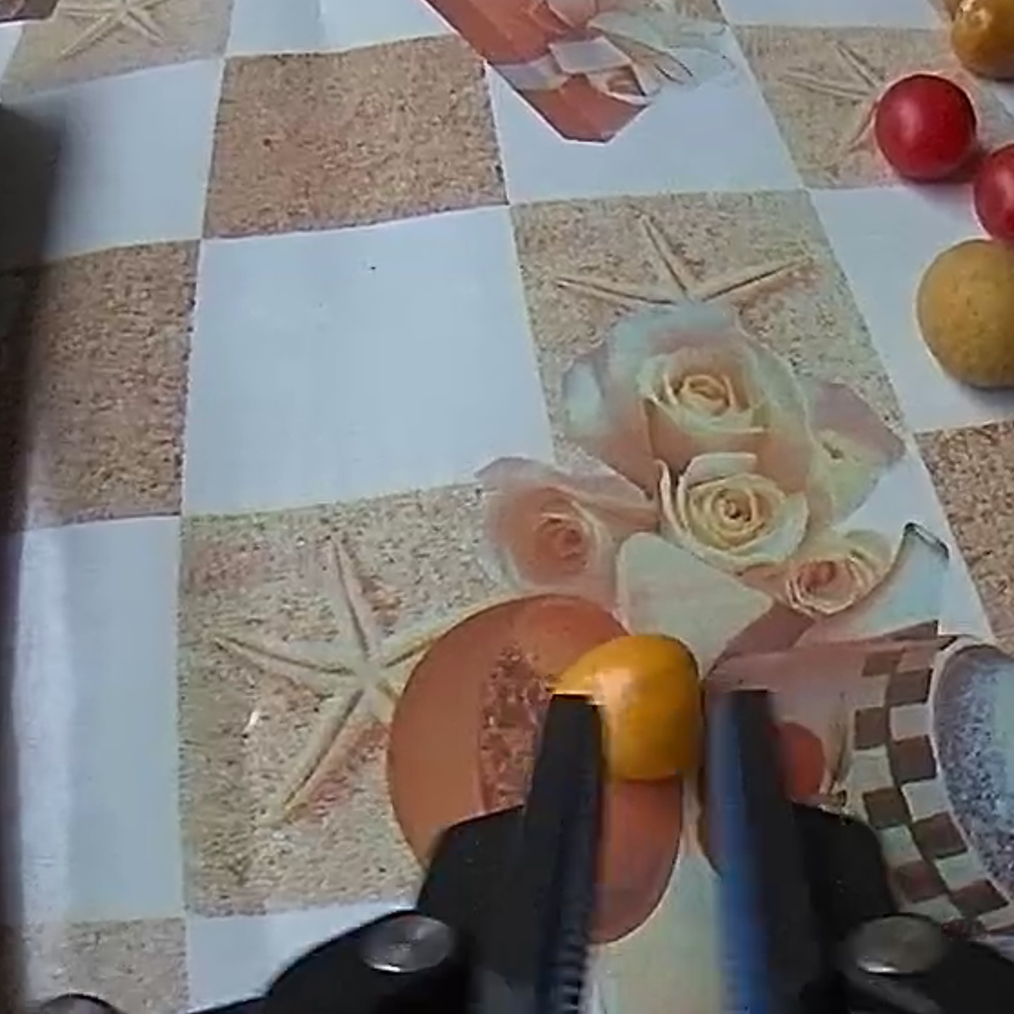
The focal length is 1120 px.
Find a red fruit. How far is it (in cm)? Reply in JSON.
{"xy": [918, 119], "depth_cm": 23.1}
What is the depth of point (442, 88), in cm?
24.6
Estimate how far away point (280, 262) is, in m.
0.209
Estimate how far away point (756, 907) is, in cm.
8.7
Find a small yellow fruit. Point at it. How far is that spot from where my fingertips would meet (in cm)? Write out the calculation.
Where the fingertips would meet: at (660, 730), depth ≈ 13.1 cm
Small yellow fruit: at (646, 685), depth ≈ 14.8 cm
Forward = object depth − fingertip depth = 14.8 − 13.1 = 1.7 cm
Right of the fingertips ≈ -0.2 cm
Down from the fingertips ≈ -0.2 cm
Total distance = √(forward² + right² + down²) = √(1.7² + (-0.2)² + (-0.2)²) = 1.7 cm
